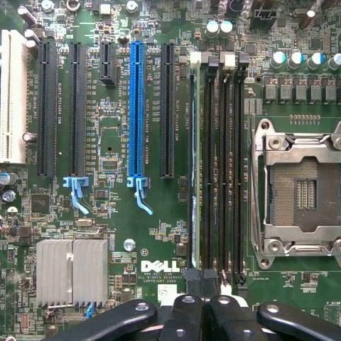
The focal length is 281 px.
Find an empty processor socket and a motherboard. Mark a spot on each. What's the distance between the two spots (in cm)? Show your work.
Empty processor socket: at (305, 192), depth: about 19.4 cm
Motherboard: at (119, 235), depth: about 19.4 cm
Gap in the image plane: about 13.3 cm
Depth gap = 19.4 - 19.4 = 0.0 cm
Distance = sqrt(gap in the image plane^2 + depth gap^2) = sqrt(13.3^2 + 0.0^2) = 13.3 cm
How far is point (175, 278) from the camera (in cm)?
19.4
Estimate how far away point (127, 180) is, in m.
0.184
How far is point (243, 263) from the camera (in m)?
0.193
